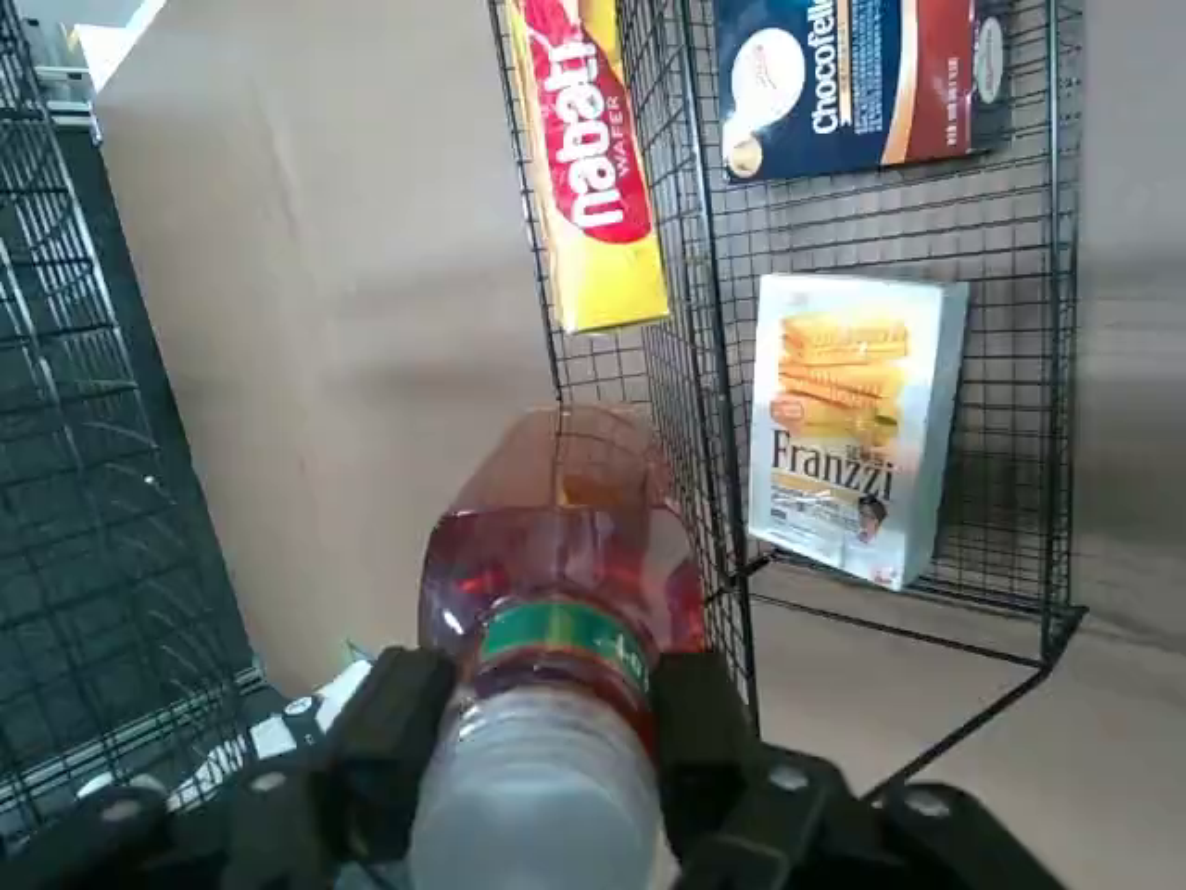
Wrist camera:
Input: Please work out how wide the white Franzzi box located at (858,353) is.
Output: I'd estimate 101 mm.
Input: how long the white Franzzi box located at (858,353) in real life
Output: About 153 mm.
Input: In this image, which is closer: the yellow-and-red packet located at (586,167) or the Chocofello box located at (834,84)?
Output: The yellow-and-red packet is closer.
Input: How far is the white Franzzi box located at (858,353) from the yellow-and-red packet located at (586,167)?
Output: Looks like 188 mm.
